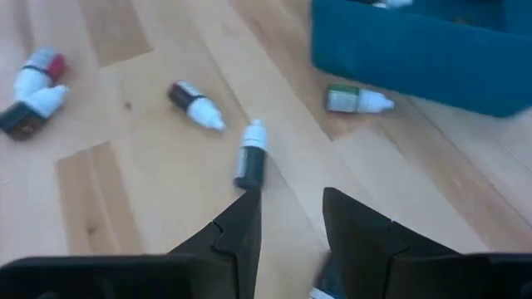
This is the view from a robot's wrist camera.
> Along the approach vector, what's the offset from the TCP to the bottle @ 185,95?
Something like 3.7 inches.
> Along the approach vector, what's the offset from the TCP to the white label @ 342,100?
Something like 3.9 inches.
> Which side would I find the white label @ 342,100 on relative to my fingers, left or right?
Going by the photo, right.
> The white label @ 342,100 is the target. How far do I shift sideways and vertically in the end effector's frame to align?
It's 1.7 inches to the right and 0.8 inches up in the gripper's frame.
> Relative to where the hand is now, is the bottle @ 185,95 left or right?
My answer: left.
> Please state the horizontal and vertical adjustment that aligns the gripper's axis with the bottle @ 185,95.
The alignment correction needed for the bottle @ 185,95 in gripper coordinates is 2.6 inches to the left and 1.0 inches up.
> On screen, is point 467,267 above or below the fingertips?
Point 467,267 appears below the fingertips in the photo.
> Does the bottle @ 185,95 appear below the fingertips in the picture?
No.
